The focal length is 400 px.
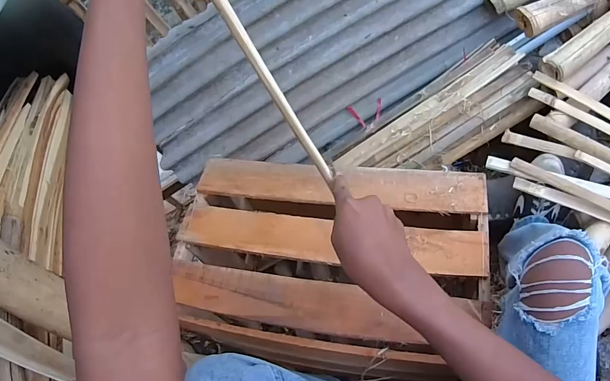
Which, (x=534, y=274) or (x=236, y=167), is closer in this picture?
(x=534, y=274)

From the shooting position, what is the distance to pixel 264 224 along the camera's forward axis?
0.750 metres

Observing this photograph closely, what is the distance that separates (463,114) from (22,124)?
44.35 inches

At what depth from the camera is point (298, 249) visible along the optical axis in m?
0.718

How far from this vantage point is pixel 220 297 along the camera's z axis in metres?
0.673

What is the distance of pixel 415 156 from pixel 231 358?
0.670 meters

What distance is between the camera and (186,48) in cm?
94.9

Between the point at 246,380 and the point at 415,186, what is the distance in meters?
0.454

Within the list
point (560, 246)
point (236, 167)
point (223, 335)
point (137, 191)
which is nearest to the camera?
point (137, 191)

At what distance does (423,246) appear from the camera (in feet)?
2.145

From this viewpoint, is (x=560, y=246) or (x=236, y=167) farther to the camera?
(x=236, y=167)

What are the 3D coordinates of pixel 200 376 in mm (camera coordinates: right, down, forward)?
(-147, 260, 492)

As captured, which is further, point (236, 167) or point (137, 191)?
point (236, 167)

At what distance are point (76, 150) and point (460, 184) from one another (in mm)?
650

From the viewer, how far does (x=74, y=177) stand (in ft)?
0.680

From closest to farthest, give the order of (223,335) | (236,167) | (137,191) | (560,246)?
1. (137,191)
2. (560,246)
3. (223,335)
4. (236,167)

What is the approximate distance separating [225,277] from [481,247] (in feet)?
1.484

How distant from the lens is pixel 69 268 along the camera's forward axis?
19.7cm

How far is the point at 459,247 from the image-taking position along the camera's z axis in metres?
0.637

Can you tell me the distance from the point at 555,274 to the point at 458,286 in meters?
0.575

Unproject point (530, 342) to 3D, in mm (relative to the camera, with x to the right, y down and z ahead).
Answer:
(258, 186, 383)

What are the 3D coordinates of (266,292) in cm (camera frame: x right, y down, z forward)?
(-6.7, 17.5, 65.7)

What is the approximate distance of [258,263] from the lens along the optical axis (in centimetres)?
110.3
